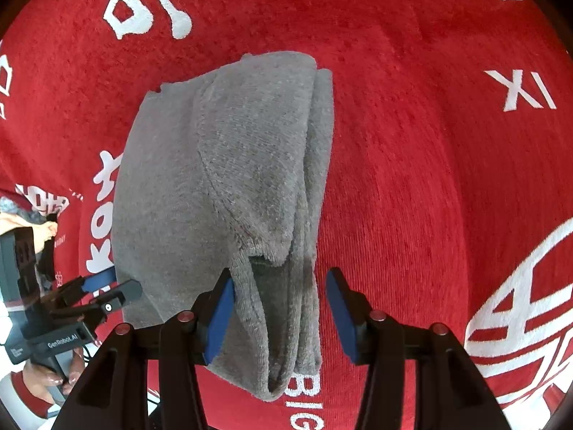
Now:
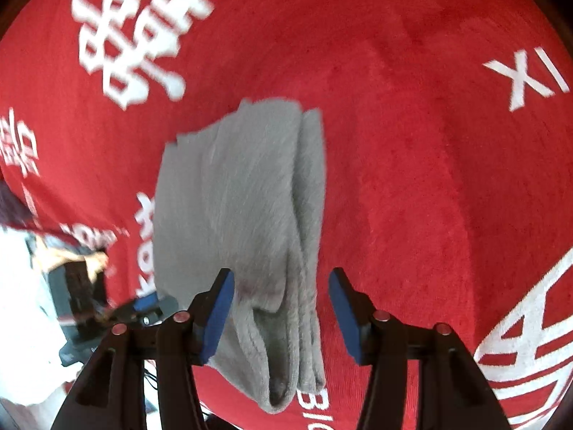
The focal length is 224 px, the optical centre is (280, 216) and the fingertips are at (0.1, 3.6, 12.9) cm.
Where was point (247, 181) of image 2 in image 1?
[256, 117]
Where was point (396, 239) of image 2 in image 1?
[400, 200]
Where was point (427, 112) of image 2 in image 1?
[430, 97]
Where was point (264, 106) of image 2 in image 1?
[276, 55]
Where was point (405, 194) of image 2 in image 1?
[409, 160]
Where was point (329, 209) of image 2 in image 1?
[335, 163]
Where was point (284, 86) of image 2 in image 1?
[292, 48]
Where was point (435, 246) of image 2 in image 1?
[434, 212]
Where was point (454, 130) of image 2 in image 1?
[453, 117]
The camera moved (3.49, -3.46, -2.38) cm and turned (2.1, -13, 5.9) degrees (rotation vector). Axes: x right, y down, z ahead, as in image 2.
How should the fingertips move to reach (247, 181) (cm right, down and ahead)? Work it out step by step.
In image 1: (256, 117)
Lens distortion: too large to triangulate
Depth by eye: about 16.7 cm
Right of the camera = (x - centre x) * depth / focal length = (247 - 280) * 16.7 / 224 = -2.5 cm
Down from the camera = (y - centre y) * depth / focal length = (181 - 216) * 16.7 / 224 = -2.6 cm
From the fingertips = (right, down, depth) - fingertips = (-2.5, -2.6, 16.7) - (0.1, 3.6, 12.9) = (-2.6, -6.2, 3.8) cm
Would the fingertips close on that exact spot? no
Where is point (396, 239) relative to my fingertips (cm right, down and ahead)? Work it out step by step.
In image 1: (400, 200)
Lens distortion: large, but it has little effect on this depth
With the camera's turn undone = (400, 200) rotated by (-2.1, 13, -5.9) degrees = (473, 189)
Disparity in x = 473 - 396 = 77 px
Pixels from centre = 473 - 280 = 193 px
Depth = (focal length * move right - pixels from centre * move ahead) / disparity = (224 * 3.49 - 193 * (-2.38)) / 77 = (781.76 - (-459.34)) / 77 = 1241.1 / 77 = 16.1 cm
Right of the camera: about 9.3 cm
Down from the camera: about 1.8 cm
From the fingertips = (right, down, depth) - fingertips = (9.3, 1.8, 16.1) - (0.1, 3.6, 12.9) = (9.2, -1.8, 3.2) cm
Would the fingertips close on that exact spot? no
